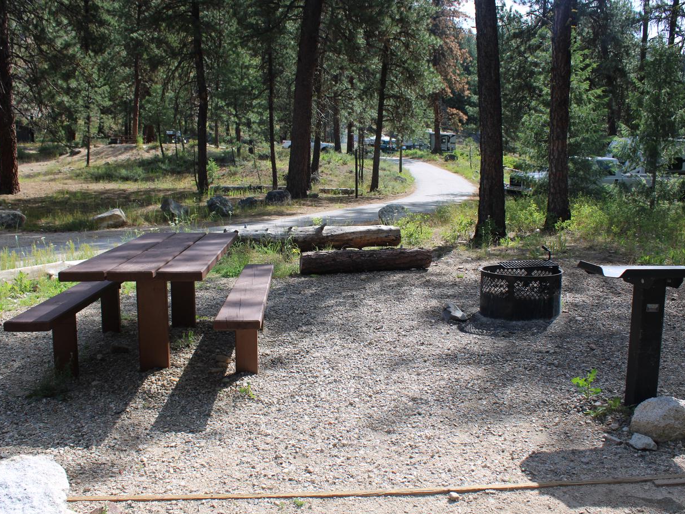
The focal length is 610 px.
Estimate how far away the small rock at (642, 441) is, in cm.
354.9
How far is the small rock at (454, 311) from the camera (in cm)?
607.4
